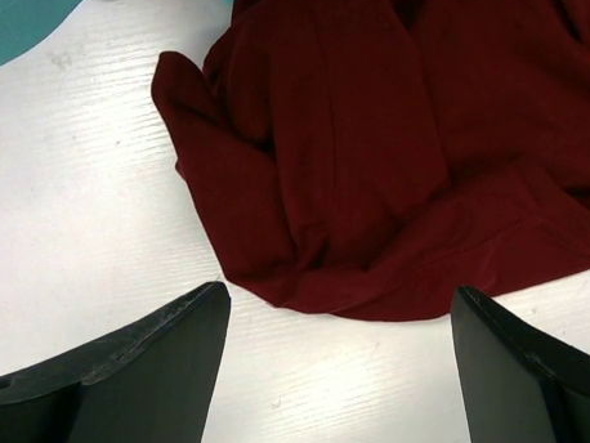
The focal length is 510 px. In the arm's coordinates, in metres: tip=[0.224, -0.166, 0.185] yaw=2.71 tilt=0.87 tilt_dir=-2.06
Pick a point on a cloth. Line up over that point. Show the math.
Cloth: at (433, 106)
Going straight down, the gripper lands at: (331, 264)
Offset right in the image ≈ 0.055 m
Offset up in the image ≈ 0.086 m
Image right, in the arm's axes = (cos(yaw), sin(yaw)) = (cos(2.71), sin(2.71)) = (-0.908, 0.418)
Image up, in the arm's axes = (-sin(yaw), cos(yaw)) = (-0.418, -0.908)
Move = offset right × image right + offset up × image up = 0.055 × (-0.908, 0.418) + 0.086 × (-0.418, -0.908) = (-0.086, -0.055) m
Target = tip + move = (0.224, -0.166) + (-0.086, -0.055) = (0.138, -0.221) m
Distance to move = √((-0.086)² + (-0.055)²) = 0.102 m
Already lined up (within 0.02 m)? 0.102 ≥ 0.02, so no
